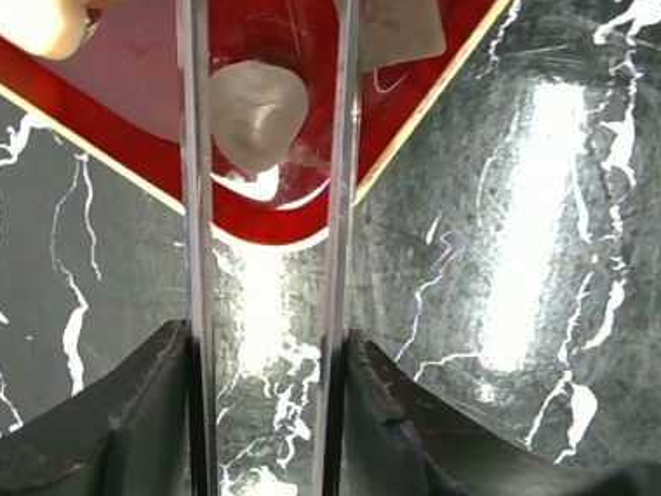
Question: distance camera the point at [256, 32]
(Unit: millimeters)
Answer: Close to 211 millimeters.

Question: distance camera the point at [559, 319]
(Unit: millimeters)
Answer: Close to 242 millimeters.

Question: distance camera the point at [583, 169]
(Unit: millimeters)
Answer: Close to 221 millimeters.

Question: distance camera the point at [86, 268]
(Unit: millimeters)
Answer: Close to 255 millimeters.

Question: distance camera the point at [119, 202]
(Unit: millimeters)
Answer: Close to 243 millimeters.

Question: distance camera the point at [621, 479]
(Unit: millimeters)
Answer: Close to 38 millimeters.

